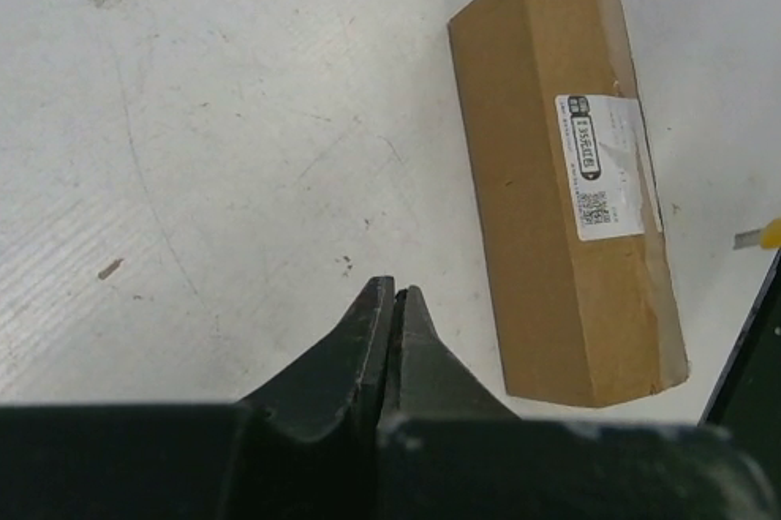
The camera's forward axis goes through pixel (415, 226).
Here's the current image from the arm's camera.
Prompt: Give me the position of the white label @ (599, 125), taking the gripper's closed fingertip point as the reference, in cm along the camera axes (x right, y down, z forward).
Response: 10.2, -7.0, 17.6

